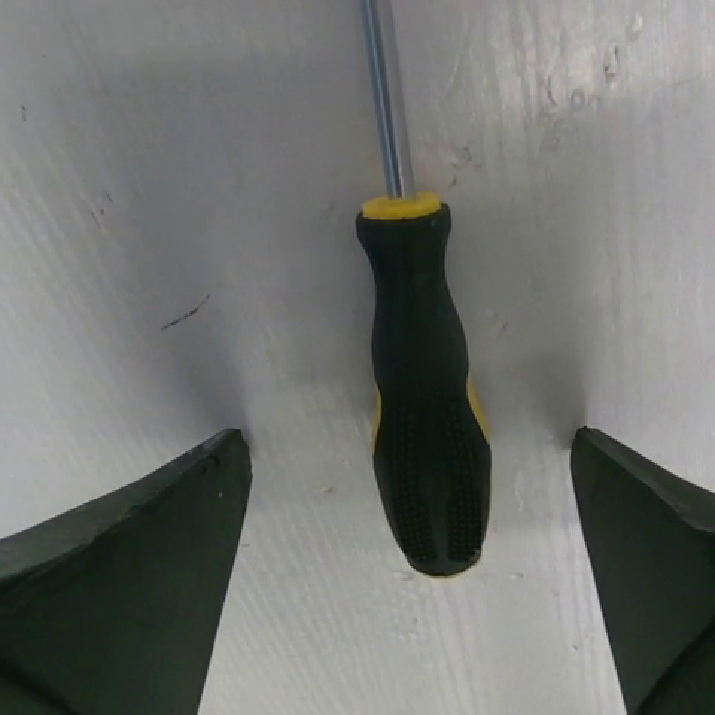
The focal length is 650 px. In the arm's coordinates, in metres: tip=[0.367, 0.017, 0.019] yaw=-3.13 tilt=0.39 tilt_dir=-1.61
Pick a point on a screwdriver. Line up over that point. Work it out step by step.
Screwdriver: pixel (432, 455)
Going straight down, the gripper lands at: (412, 440)
Gap right in the image ~ 0.003 m
Gap up in the image ~ 0.010 m, after correcting for the viewing angle (in raw pixels, the point is below the landing spot)
Image right, in the arm's axes = (cos(yaw), sin(yaw)) = (cos(-3.13), sin(-3.13)) = (-1.000, -0.012)
Image up, in the arm's axes = (-sin(yaw), cos(yaw)) = (0.012, -1.000)
Move = gap right * image right + gap up * image up = 0.003 * (-1.000, -0.012) + 0.010 * (0.012, -1.000) = (-0.003, -0.010) m
Goal = tip + move = (0.367, 0.017) + (-0.003, -0.010) = (0.364, 0.007) m
Length of the move = sqrt((-0.003)**2 + (-0.010)**2) = 0.010 m
Lined up to begin with (within 0.02 m)? 0.010 < 0.02, so yes
